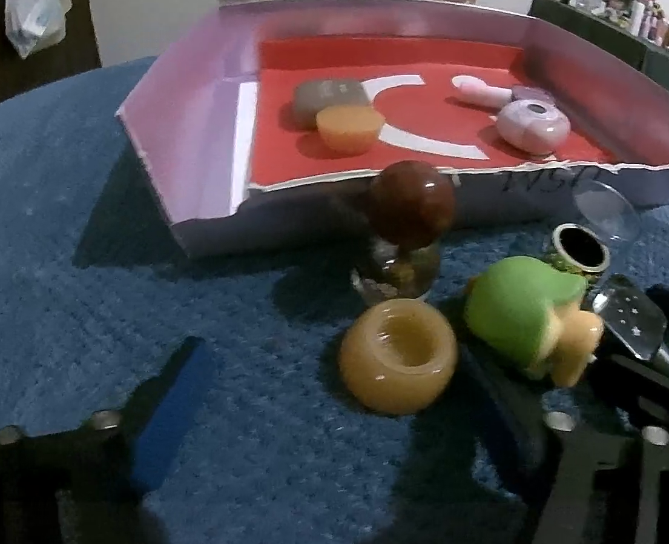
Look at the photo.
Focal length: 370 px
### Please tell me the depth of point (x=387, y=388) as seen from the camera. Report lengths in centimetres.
10.3 centimetres.

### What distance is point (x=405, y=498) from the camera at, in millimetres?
91 millimetres.

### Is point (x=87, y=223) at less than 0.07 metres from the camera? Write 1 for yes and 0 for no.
0

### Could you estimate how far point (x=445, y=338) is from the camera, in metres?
0.108 metres.

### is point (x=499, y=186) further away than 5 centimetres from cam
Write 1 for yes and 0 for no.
1

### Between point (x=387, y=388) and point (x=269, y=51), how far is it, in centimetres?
28.5 centimetres.

